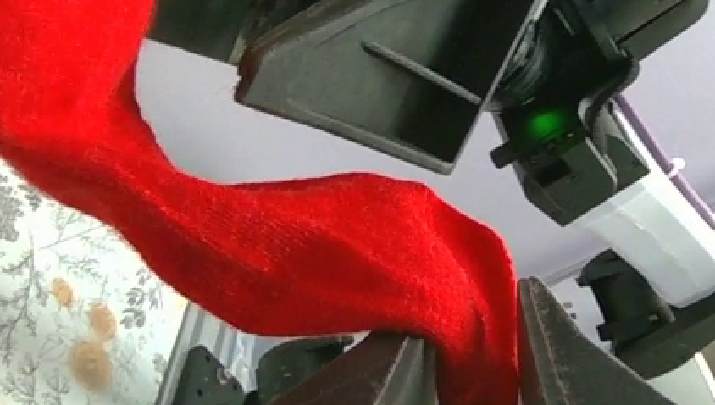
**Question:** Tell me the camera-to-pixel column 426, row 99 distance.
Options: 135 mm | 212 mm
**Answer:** 212 mm

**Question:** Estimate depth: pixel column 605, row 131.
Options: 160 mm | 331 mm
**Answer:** 331 mm

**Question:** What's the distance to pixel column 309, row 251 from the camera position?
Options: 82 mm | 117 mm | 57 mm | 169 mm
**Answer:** 117 mm

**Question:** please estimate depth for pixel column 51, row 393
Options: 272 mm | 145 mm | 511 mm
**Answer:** 511 mm

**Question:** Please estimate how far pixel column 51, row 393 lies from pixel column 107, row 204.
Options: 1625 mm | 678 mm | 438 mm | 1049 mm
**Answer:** 438 mm

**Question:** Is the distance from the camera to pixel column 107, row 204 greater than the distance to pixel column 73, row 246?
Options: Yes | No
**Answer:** No

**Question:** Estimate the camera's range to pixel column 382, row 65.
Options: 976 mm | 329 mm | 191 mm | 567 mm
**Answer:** 191 mm

